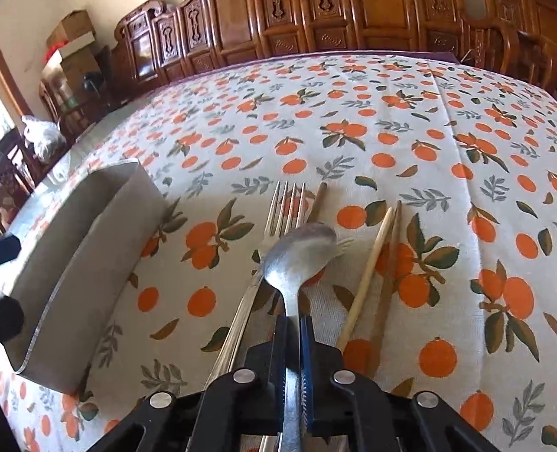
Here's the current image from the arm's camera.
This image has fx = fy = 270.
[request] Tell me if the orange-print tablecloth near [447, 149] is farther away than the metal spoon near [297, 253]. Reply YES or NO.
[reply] YES.
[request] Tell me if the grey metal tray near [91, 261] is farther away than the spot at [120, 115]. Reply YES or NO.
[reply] NO.
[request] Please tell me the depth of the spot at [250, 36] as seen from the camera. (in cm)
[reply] 106.2 cm.
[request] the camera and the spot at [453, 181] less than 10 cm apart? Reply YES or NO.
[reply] NO.
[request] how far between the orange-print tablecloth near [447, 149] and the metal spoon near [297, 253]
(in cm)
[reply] 17.6 cm.
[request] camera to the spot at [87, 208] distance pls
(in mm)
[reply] 250 mm.
